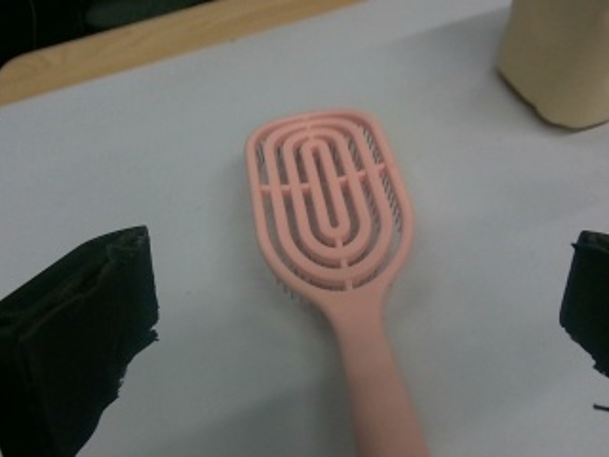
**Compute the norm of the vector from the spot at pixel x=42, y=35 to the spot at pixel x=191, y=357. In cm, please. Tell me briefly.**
Just about 136.0 centimeters.

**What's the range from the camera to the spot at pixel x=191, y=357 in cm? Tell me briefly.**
It's roughly 19.9 centimeters from the lens.

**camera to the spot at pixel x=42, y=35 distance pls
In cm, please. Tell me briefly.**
It's roughly 119.8 centimeters from the lens.

